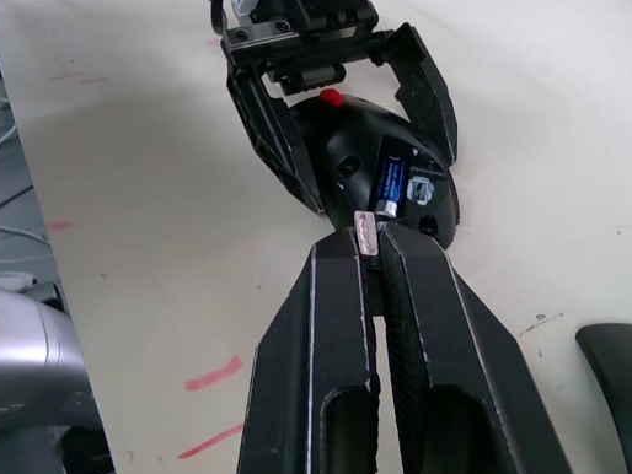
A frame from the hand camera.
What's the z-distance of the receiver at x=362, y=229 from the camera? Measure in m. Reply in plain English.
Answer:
Around 0.099m.
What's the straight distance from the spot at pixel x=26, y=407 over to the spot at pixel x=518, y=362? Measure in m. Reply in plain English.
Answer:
About 0.423m, straight-line.
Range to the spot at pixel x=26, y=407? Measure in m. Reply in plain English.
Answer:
Roughly 0.384m.
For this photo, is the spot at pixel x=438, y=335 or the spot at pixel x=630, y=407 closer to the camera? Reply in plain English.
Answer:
Going with the spot at pixel x=438, y=335.
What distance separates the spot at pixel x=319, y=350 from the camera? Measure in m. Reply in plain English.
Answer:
It's about 0.064m away.
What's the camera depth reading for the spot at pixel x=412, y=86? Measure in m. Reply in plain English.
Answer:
0.250m.
